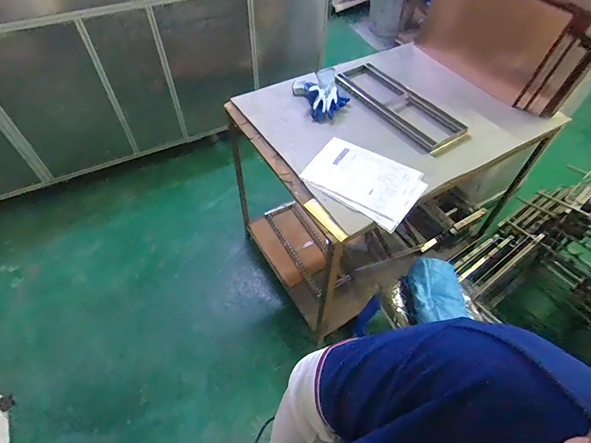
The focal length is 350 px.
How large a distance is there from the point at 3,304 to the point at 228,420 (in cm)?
120.6

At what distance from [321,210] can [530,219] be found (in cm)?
105.9

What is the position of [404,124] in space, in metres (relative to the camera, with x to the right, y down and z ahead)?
(0.355, -0.316, 1.131)

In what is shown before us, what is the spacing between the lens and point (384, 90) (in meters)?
1.270

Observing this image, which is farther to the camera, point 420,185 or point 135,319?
point 135,319

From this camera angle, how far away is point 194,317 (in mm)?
1616

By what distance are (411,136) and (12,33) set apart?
1655mm

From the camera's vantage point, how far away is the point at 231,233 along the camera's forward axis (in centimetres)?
181.8

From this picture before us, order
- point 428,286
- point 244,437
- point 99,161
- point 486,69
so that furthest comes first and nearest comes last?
point 99,161
point 486,69
point 244,437
point 428,286

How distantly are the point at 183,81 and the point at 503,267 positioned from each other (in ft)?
6.417

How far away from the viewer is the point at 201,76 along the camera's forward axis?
2.056m

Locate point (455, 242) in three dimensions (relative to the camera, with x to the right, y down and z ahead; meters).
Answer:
(0.756, 0.100, 1.652)

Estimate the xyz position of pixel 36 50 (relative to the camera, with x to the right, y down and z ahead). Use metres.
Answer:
(-1.128, -0.744, 1.518)

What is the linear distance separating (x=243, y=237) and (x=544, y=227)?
1353 mm

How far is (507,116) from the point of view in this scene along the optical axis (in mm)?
1164

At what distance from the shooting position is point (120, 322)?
1.530 m

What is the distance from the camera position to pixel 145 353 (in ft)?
4.913

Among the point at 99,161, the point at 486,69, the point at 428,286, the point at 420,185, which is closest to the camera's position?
the point at 420,185

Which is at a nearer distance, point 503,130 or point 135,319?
point 503,130

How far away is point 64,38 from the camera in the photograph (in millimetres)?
1525

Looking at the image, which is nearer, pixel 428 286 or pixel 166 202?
pixel 428 286

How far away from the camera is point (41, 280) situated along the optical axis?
66.39 inches

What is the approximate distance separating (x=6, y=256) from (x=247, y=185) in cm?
124.9
